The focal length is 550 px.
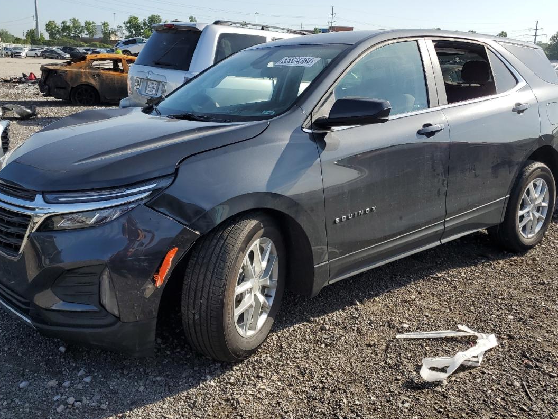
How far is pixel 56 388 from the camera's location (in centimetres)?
271

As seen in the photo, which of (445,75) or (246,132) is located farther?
(445,75)

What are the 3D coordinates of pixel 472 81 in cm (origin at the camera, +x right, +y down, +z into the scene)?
(155, -103, 442)

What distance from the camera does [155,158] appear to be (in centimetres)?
261

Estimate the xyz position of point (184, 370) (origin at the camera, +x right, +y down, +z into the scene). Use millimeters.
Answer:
(-499, 849, 2895)

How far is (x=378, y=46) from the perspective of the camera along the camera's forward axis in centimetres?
354

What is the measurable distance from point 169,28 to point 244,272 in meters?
6.27

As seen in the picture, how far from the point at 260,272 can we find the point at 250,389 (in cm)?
59

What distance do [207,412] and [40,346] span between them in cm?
112

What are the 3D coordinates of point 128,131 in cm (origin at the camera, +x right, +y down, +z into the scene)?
(-84, -44, 303)

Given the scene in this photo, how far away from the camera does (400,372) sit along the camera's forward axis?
9.59 ft

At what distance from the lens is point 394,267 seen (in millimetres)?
4344

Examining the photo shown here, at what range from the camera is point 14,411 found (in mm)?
2524

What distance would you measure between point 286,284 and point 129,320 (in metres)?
1.02

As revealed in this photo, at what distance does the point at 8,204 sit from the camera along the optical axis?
2.68m

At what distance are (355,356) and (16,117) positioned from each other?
11.2m

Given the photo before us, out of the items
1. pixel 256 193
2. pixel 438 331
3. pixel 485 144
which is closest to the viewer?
pixel 256 193

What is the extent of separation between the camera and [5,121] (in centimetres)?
667

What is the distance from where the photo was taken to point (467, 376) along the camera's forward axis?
2901 mm

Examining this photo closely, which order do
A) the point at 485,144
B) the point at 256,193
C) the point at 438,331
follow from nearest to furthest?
1. the point at 256,193
2. the point at 438,331
3. the point at 485,144

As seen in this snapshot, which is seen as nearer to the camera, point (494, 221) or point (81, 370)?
point (81, 370)

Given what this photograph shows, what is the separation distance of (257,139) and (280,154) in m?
0.15

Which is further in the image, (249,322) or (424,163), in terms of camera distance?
(424,163)
